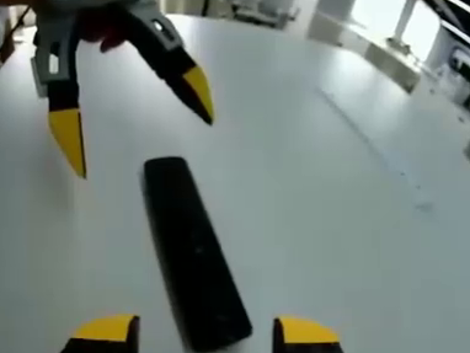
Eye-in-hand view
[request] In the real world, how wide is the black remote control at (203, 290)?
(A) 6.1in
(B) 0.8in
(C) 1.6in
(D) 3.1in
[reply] C
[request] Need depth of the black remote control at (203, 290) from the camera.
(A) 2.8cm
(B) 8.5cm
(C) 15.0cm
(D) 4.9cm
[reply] C
